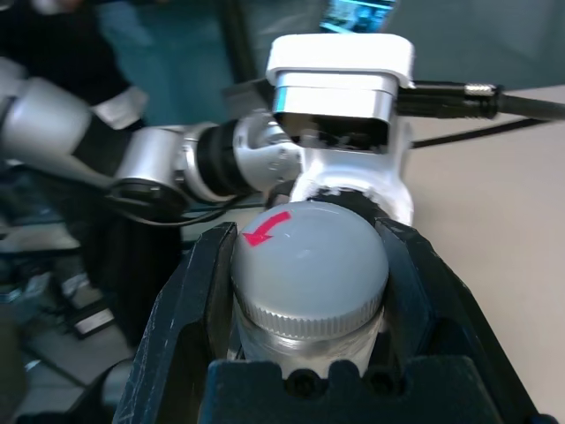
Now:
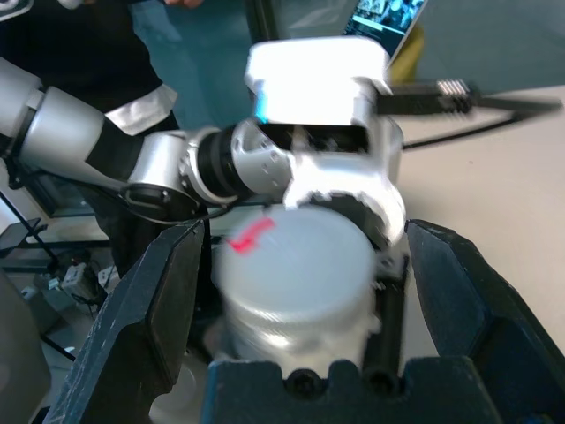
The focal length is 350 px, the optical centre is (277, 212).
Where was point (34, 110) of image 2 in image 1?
[12, 100]
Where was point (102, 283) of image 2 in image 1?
[69, 293]
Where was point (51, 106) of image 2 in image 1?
[35, 96]
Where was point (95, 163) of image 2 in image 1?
[83, 157]
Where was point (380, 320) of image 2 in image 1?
hidden
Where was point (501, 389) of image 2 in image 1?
on the gripper
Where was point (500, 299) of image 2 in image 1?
on the gripper
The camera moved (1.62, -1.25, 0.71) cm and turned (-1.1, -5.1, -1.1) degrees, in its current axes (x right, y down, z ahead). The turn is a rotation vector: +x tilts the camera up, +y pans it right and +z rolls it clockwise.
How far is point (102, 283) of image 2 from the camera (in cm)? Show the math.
Match in image 1: (69, 293)
Lens distortion: small
With the camera's turn undone = (69, 293) rotated by (1.1, 5.1, 1.1) degrees = (109, 279)
Disparity in x = 109 - 102 = 7 px, too small to triangulate
Estimated depth: about 122.8 cm
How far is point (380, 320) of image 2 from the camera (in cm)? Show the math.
Match in image 1: hidden, so can't triangulate
Estimated depth: about 15.2 cm
